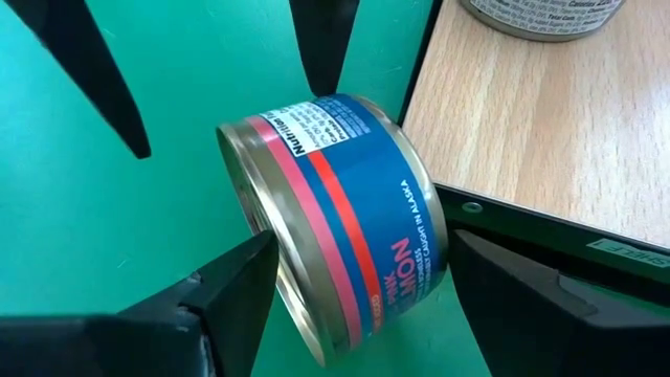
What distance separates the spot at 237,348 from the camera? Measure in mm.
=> Approx. 73mm.
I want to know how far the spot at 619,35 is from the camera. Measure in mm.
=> Approx. 166mm.
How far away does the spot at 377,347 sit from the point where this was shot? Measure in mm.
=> Approx. 148mm.
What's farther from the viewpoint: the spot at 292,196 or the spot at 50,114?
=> The spot at 50,114.
